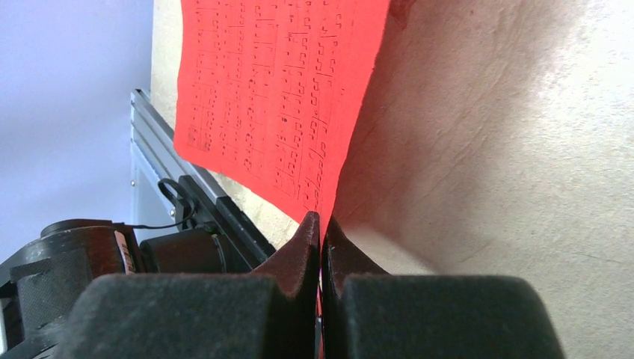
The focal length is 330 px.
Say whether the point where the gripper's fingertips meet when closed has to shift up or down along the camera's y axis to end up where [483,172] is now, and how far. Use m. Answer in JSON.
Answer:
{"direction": "up", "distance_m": 0.020}

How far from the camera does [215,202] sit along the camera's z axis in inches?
11.94

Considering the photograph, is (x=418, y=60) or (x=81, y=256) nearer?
(x=418, y=60)

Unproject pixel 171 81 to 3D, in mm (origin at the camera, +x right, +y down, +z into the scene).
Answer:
(-169, -115, 359)

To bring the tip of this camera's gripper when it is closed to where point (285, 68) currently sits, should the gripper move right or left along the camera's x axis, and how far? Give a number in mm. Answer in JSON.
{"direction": "left", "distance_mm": 22}

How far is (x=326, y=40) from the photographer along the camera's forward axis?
0.178 metres

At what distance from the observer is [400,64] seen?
0.151m

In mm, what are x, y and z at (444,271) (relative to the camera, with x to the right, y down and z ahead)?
(56, 40, 149)

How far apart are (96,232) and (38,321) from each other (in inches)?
2.24

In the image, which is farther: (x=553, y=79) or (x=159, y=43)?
(x=159, y=43)

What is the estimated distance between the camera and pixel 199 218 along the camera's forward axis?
0.318 m

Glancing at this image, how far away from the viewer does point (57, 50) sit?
1.232ft

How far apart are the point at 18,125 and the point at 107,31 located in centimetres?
15.6

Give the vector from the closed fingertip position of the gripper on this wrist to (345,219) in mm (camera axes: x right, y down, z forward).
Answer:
(15, 5, 41)

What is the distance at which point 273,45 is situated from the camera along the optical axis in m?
0.206

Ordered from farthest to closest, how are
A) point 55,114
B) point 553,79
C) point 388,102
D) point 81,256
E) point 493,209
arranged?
point 55,114, point 81,256, point 388,102, point 493,209, point 553,79

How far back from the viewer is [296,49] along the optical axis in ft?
0.636

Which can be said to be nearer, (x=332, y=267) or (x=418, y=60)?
(x=332, y=267)

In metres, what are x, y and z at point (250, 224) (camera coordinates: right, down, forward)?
(-0.061, 0.033, 0.273)

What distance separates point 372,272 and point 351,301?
0.048 m

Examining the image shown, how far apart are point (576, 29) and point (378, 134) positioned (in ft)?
0.280

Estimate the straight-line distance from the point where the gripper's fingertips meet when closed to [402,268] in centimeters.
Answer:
5.3

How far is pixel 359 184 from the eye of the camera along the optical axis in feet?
0.588

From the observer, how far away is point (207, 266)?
266 millimetres

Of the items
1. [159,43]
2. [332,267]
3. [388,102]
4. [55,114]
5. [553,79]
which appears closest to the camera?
[332,267]

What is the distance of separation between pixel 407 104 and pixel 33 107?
0.461 m
